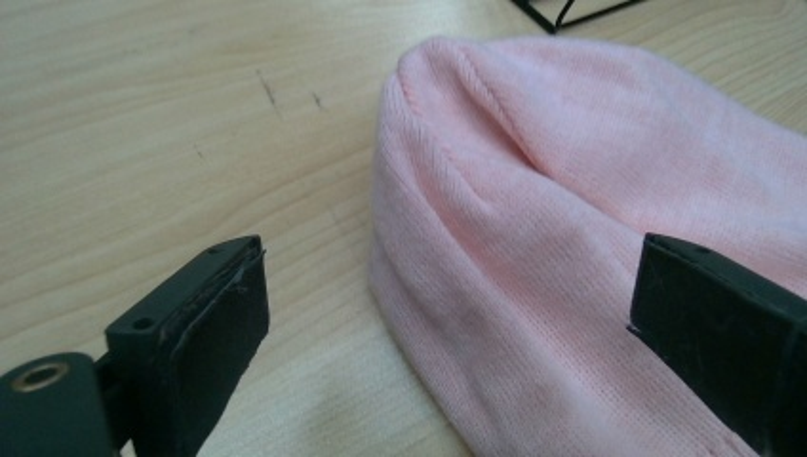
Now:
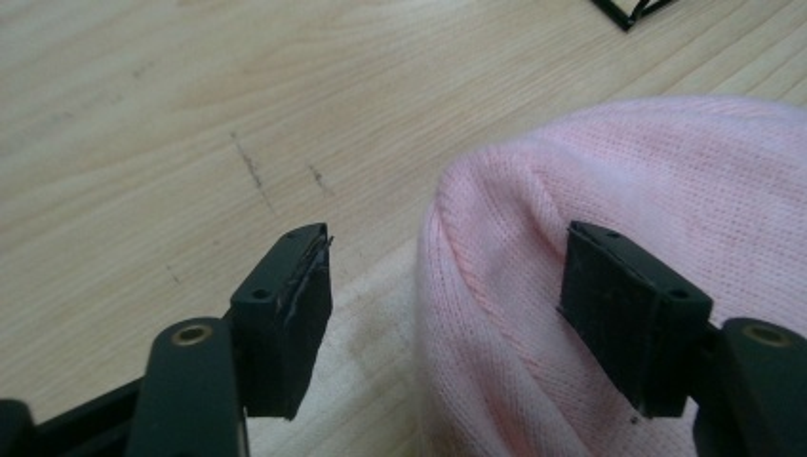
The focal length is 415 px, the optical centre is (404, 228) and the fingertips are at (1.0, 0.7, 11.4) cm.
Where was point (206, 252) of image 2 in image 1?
[225, 139]
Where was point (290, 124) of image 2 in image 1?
[302, 69]
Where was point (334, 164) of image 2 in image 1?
[330, 94]
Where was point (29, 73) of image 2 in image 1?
[109, 25]
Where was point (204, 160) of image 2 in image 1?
[234, 85]
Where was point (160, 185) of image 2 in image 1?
[198, 97]
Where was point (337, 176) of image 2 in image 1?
[332, 101]
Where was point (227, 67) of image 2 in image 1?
[260, 33]
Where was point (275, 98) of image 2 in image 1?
[293, 53]
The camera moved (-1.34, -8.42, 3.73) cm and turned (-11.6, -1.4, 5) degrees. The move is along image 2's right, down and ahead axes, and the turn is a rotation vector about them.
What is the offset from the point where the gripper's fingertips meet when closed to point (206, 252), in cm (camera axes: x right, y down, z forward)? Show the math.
In image 1: (225, 139)
Lens distortion: small
Corrected for the turn = (225, 139) rotated by (11.6, 1.4, -5) degrees = (215, 64)
Shift in y = 64 - 252 = -188 px
Pixels from centre = 64 - 228 = -164 px
Depth = (focal length * move down - pixels from centre * move ahead) / shift = (415 * (-8.42) - (-164) * 3.73) / (-188) = (-3494.3 - (-611.72)) / (-188) = -2882.58 / (-188) = 15.3 cm
Right of the camera = (x - centre x) * depth / focal length = (206 - 404) * 15.3 / 415 = -7.3 cm
Down from the camera = (y - centre y) * depth / focal length = (252 - 228) * 15.3 / 415 = 0.9 cm
From the fingertips = (right, down, depth) - fingertips = (-7.3, 0.9, 15.3) - (1.0, 0.7, 11.4) = (-8.3, 0.2, 3.9) cm
Between the fingers? no
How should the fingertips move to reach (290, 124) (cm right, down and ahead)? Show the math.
In image 1: (302, 69)
Lens distortion: small
Corrected for the turn = (302, 69) rotated by (11.6, 1.4, -5) degrees = (284, -25)
Shift in y = -25 - 124 = -149 px
Pixels from centre = -25 - 228 = -253 px
Depth = (focal length * move down - pixels from centre * move ahead) / shift = (415 * (-8.42) - (-253) * 3.73) / (-149) = (-3494.3 - (-943.69)) / (-149) = -2550.61 / (-149) = 17.1 cm
Right of the camera = (x - centre x) * depth / focal length = (290 - 404) * 17.1 / 415 = -4.7 cm
Down from the camera = (y - centre y) * depth / focal length = (124 - 228) * 17.1 / 415 = -4.3 cm
From the fingertips = (right, down, depth) - fingertips = (-4.7, -4.3, 17.1) - (1.0, 0.7, 11.4) = (-5.7, -5.0, 5.7) cm
Between the fingers? no
